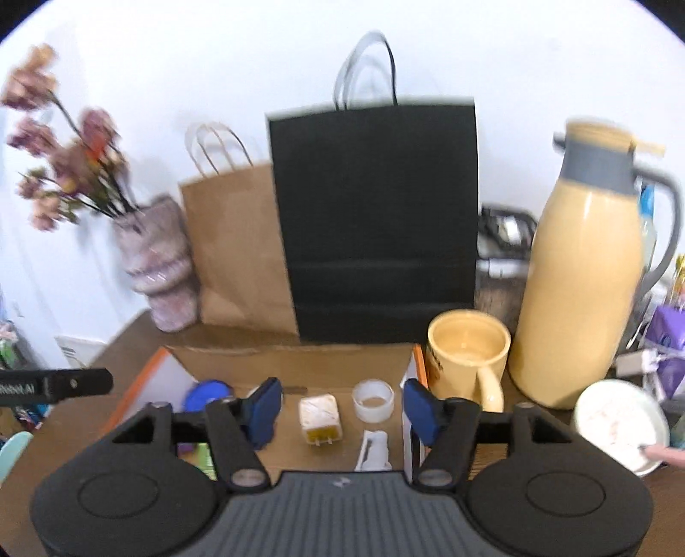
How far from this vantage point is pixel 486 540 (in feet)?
0.125

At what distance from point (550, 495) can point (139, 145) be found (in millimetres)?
697

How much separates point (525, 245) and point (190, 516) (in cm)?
42.8

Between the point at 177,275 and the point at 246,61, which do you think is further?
the point at 177,275

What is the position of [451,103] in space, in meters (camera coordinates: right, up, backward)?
(0.118, 0.225, -0.281)

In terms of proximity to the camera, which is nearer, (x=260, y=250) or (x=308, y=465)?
(x=308, y=465)

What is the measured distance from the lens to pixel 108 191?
1.317ft

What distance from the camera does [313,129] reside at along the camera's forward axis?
0.331m

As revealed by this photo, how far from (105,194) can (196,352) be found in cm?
32.9

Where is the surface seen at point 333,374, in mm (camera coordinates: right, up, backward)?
(-13, -75, -363)

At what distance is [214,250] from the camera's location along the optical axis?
1.616 feet

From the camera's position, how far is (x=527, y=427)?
7.1cm

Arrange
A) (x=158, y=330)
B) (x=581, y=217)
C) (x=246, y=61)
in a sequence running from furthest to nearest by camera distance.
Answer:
1. (x=158, y=330)
2. (x=246, y=61)
3. (x=581, y=217)

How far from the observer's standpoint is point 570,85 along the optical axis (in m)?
0.292

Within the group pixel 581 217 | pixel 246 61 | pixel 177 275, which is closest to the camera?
pixel 581 217

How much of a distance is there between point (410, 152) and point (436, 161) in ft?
0.103

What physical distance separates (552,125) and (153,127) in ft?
2.211

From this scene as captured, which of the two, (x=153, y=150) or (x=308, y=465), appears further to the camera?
(x=153, y=150)

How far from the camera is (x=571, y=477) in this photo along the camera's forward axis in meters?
0.046

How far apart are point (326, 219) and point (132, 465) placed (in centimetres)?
36.4

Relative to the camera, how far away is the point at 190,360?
0.387 meters

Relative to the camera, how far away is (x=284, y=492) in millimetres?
51

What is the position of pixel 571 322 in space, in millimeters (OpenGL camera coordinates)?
(225, -13, -256)
